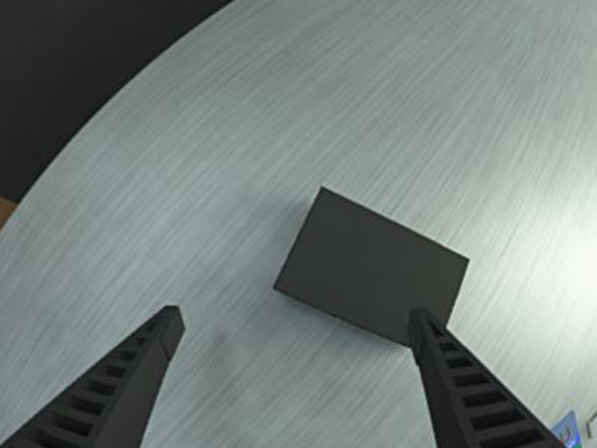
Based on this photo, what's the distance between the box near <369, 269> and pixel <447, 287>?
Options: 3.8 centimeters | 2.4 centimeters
3.8 centimeters
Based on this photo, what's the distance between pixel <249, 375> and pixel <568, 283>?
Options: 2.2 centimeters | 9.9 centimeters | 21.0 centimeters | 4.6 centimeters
21.0 centimeters
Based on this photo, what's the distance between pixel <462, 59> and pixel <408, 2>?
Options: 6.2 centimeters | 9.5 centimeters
6.2 centimeters
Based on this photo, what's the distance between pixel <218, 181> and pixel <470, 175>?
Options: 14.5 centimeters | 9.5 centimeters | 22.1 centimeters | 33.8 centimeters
14.5 centimeters
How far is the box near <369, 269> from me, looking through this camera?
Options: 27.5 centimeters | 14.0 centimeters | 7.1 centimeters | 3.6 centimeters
14.0 centimeters
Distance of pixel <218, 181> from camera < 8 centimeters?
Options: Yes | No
No
